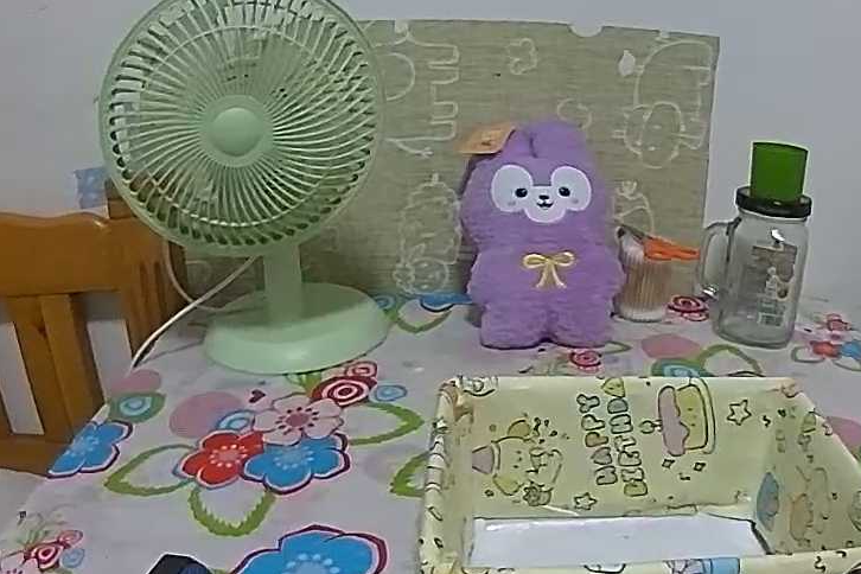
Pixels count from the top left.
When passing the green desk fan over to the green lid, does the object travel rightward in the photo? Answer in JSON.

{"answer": "yes"}

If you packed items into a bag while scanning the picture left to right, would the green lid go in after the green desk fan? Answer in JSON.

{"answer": "yes"}

